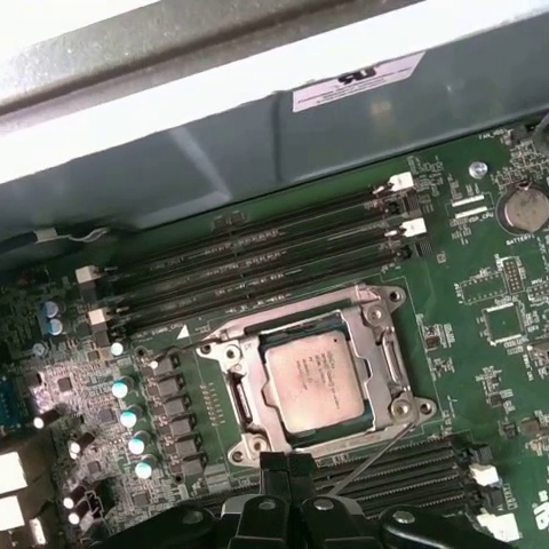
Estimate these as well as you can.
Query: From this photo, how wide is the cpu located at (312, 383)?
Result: Width-wise, the cpu located at (312, 383) comes in at 0.040 m.
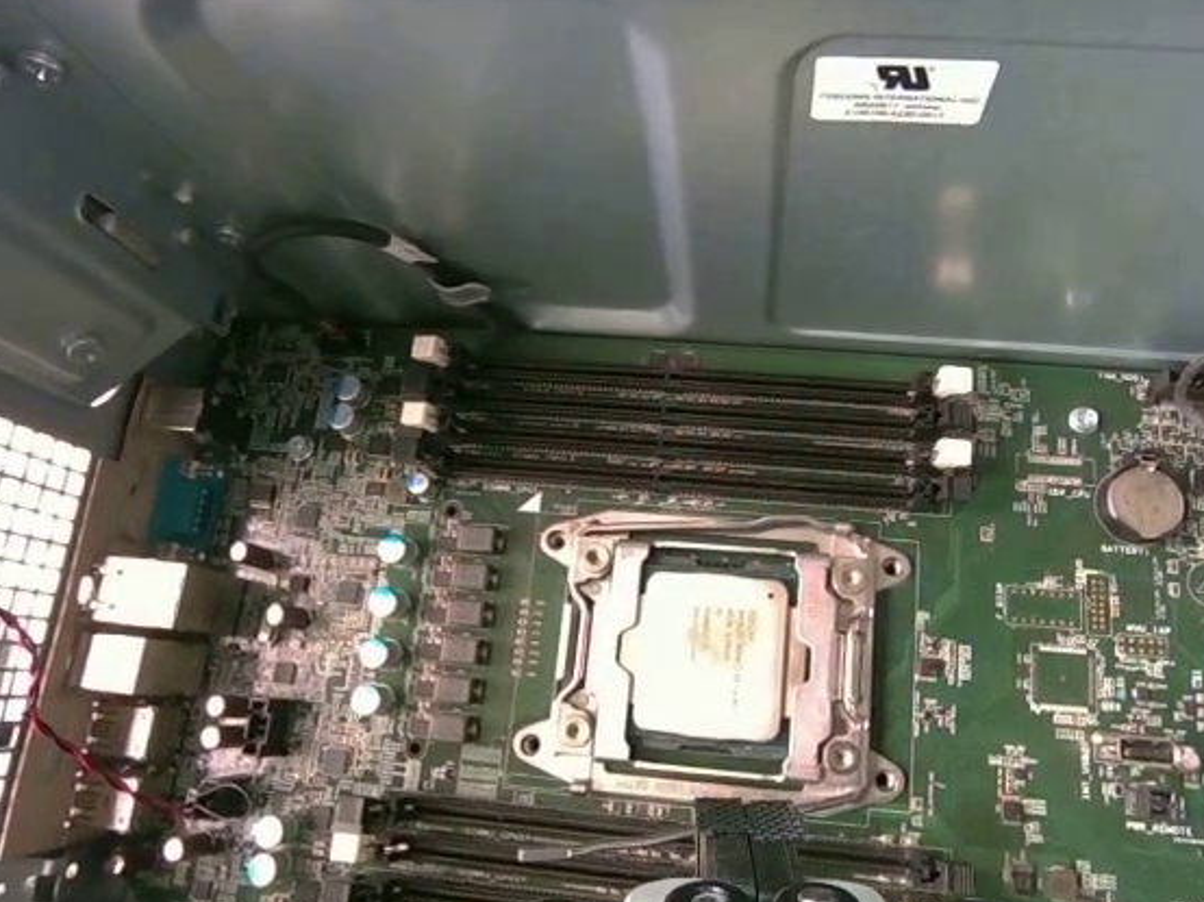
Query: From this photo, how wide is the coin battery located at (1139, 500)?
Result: Width-wise, the coin battery located at (1139, 500) comes in at 0.024 m.
